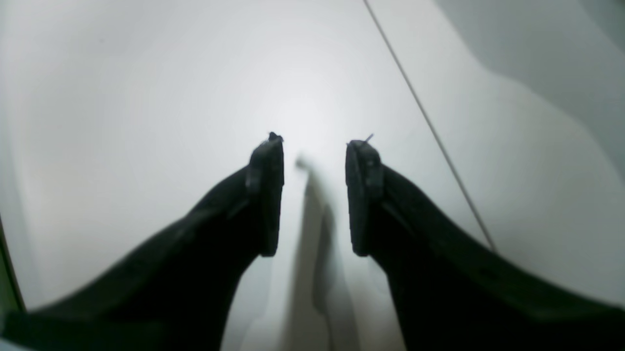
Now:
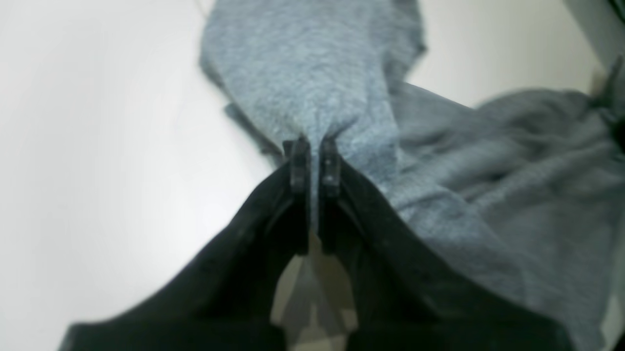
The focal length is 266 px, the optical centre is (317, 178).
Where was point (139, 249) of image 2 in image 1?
out of view
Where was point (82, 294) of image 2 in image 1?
[111, 12]
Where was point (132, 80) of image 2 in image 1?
out of view
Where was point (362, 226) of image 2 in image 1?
on the gripper
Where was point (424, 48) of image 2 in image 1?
out of view
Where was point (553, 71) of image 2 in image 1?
out of view
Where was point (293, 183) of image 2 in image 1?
on the gripper
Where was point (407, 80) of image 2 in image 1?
out of view
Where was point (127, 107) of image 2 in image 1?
out of view
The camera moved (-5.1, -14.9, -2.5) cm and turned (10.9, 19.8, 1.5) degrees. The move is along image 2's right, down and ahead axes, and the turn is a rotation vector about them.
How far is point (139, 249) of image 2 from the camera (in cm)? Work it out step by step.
Match in image 1: out of view, so can't triangulate
Depth by eye ≈ 17.3 cm
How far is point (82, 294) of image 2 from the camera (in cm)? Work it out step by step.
Match in image 1: (111, 12)
Lens distortion: small
Corrected for the turn = (111, 12) rotated by (-10.9, -19.8, -1.5) degrees = (-61, 31)
Disparity in y = 31 − 294 = -263 px
Pixels from centre = 31 − 178 = -147 px
Depth = (focal length × move down − pixels from centre × move ahead) ÷ disparity = (266 × (-14.9) − (-147) × (-2.5)) ÷ (-263) = (-3963.4 − 367.5) ÷ (-263) = -4330.9 ÷ (-263) = 16.5 cm
